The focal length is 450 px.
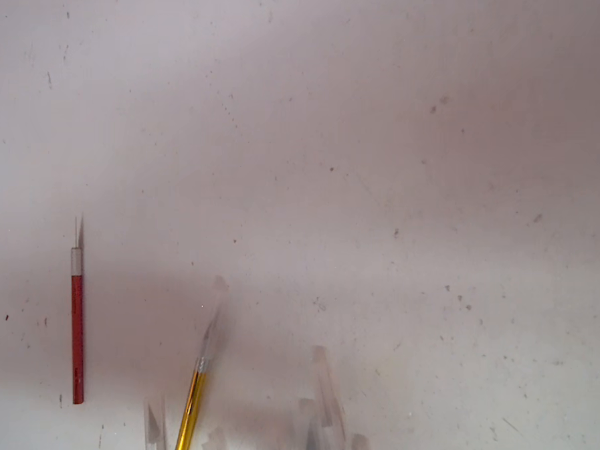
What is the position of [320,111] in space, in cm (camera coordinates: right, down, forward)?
(0.9, -5.6, 25.2)

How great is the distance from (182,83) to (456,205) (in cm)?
19.3

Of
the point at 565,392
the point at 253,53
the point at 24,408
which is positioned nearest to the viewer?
the point at 565,392

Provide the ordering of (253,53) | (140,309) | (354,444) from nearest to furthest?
1. (354,444)
2. (253,53)
3. (140,309)

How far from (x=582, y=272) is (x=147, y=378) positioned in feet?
0.84

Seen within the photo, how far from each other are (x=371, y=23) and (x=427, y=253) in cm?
11.3

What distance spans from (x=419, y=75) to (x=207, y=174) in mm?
134

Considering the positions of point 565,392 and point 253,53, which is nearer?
point 565,392

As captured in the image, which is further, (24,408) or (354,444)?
(24,408)

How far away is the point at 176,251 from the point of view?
0.969 feet

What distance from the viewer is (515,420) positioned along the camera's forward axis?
19.5cm

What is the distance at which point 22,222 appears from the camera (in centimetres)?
39.2

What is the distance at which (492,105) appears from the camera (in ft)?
0.70

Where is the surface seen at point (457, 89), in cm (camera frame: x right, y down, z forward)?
(6.9, -5.6, 22.0)

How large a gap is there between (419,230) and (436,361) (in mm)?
57

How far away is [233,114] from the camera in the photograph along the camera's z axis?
0.28 meters

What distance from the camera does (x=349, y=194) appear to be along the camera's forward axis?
0.24 m

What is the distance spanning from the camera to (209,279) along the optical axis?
27.9 cm

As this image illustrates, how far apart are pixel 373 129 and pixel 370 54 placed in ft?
0.12

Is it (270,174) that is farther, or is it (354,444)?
(270,174)

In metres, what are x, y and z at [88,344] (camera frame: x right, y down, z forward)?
(-0.168, 0.089, 0.332)

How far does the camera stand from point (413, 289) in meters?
0.22

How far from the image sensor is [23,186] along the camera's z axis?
39.3cm
